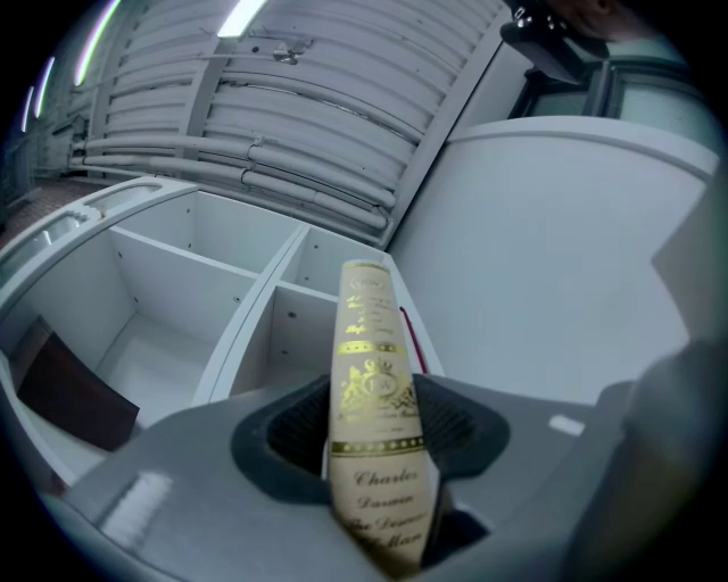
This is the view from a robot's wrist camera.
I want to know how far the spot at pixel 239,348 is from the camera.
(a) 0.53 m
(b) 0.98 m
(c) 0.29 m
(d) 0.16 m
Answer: (d) 0.16 m
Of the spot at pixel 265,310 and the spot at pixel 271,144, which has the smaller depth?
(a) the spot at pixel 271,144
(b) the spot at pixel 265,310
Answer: (b) the spot at pixel 265,310
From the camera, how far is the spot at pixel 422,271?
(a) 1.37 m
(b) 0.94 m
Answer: (b) 0.94 m
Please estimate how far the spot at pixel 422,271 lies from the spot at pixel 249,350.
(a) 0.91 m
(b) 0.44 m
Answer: (a) 0.91 m
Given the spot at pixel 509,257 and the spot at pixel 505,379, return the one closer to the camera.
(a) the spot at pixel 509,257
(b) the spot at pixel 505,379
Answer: (b) the spot at pixel 505,379
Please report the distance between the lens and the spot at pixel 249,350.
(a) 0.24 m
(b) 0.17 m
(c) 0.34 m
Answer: (b) 0.17 m
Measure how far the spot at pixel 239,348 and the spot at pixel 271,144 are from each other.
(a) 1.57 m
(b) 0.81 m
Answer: (a) 1.57 m
